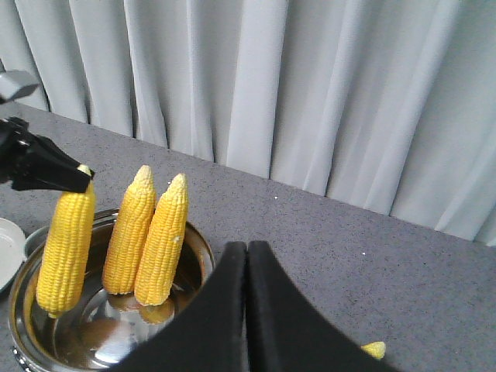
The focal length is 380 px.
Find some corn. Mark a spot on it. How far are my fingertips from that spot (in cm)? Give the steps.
Where the fingertips would meet: at (248, 269), depth ≈ 12.0 cm
Corn: at (135, 216), depth ≈ 49.7 cm
Forward = object depth - fingertip depth = 49.7 - 12.0 = 37.7 cm
Right of the fingertips ≈ -14.7 cm
Down from the fingertips ≈ 2.6 cm
Total distance = √(forward² + right² + down²) = √(37.7² + (-14.7)² + 2.6²) = 40.5 cm
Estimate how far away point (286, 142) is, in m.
0.766
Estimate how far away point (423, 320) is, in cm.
59.2
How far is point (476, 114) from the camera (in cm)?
59.4
